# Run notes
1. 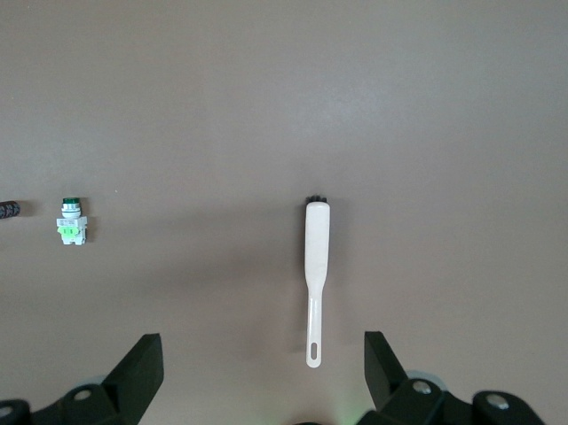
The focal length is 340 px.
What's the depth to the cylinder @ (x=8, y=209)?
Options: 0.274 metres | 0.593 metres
0.593 metres
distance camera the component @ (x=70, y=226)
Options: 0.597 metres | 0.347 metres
0.597 metres
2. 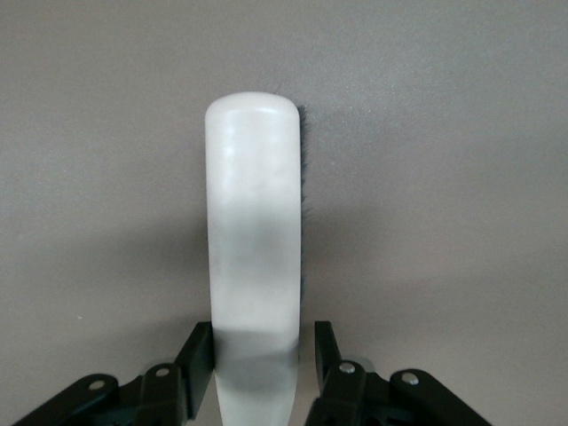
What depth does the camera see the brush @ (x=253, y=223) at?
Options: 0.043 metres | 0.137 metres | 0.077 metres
0.137 metres
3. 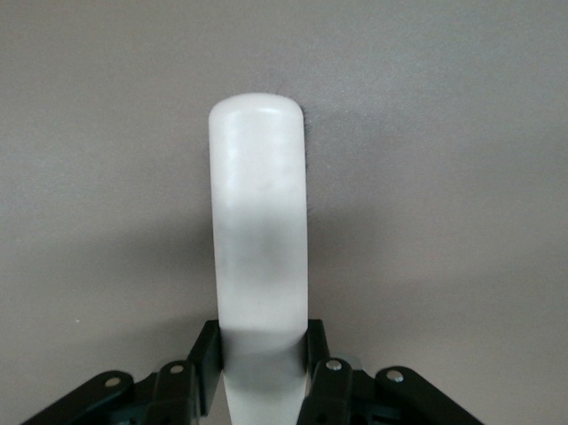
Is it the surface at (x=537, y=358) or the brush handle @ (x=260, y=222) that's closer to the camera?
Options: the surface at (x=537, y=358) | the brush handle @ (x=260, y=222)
the brush handle @ (x=260, y=222)
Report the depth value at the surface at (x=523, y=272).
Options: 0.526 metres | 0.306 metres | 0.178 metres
0.178 metres
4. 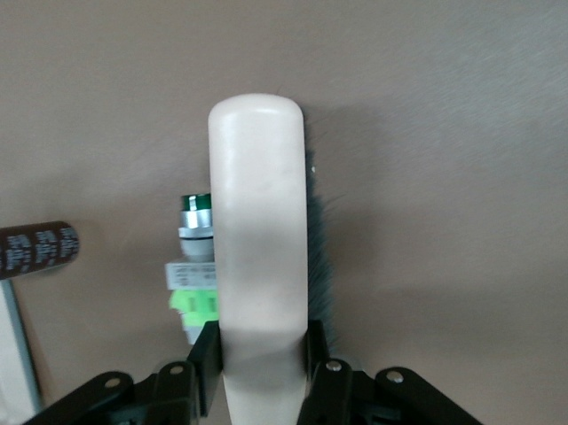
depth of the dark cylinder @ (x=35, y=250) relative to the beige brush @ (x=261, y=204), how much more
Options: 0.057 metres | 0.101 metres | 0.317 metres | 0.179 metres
0.057 metres
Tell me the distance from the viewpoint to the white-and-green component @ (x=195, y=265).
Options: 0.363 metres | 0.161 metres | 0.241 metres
0.161 metres
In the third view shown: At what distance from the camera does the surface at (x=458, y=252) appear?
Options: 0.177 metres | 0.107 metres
0.177 metres
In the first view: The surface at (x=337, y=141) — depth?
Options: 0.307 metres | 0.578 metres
0.578 metres
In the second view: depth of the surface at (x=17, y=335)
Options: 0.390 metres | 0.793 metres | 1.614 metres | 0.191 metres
0.191 metres
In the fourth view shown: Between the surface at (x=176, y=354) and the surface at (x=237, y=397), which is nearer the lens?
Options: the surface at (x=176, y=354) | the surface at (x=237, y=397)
the surface at (x=237, y=397)
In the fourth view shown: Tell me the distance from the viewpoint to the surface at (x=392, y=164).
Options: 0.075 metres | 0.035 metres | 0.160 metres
0.160 metres
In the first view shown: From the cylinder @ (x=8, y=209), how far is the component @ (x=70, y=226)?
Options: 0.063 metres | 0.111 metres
0.111 metres
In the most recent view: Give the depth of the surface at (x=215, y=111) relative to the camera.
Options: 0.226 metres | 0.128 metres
0.128 metres
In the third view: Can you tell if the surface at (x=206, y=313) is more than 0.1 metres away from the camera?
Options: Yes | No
Yes
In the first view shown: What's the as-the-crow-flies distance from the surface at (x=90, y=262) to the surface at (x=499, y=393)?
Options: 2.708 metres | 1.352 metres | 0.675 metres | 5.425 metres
0.675 metres
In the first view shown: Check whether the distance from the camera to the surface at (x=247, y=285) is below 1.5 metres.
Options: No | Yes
Yes
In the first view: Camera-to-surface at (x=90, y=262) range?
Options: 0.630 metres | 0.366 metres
0.630 metres
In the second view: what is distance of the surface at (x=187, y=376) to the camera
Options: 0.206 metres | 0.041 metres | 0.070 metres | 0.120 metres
0.120 metres
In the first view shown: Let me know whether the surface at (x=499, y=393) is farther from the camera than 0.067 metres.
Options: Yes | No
Yes
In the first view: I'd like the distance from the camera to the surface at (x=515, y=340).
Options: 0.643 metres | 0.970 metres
0.643 metres
